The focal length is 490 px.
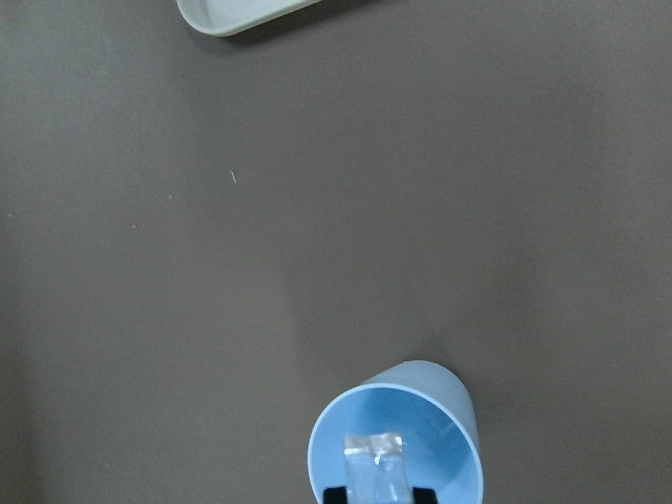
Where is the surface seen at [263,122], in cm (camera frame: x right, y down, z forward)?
(-4.8, -8.3, 31.5)

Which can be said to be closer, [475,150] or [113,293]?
[475,150]

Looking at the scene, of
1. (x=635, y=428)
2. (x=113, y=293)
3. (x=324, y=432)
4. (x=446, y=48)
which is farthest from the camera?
(x=113, y=293)

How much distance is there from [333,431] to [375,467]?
79mm

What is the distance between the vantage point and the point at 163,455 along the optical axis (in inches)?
13.73

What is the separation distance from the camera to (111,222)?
360mm

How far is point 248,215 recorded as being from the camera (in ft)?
1.052

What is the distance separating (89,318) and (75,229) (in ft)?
0.228

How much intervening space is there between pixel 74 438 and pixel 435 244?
31.7 centimetres

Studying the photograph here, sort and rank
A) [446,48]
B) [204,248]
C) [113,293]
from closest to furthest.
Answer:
[446,48]
[204,248]
[113,293]

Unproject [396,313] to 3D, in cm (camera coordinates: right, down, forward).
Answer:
(3.5, 3.7, 28.8)

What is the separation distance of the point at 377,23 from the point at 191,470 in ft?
1.050

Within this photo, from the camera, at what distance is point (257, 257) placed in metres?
0.319

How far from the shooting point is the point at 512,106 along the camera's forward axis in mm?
264

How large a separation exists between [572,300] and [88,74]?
1.201 feet

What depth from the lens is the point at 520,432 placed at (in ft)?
0.872

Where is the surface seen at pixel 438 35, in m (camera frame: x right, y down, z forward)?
(0.058, -0.123, 0.276)

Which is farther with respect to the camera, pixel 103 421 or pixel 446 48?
pixel 103 421

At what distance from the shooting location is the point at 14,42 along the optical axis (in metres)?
0.391

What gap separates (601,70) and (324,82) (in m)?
0.153

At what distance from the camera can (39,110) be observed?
0.383 m

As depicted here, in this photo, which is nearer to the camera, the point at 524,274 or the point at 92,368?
the point at 524,274

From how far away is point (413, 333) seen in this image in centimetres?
28.5
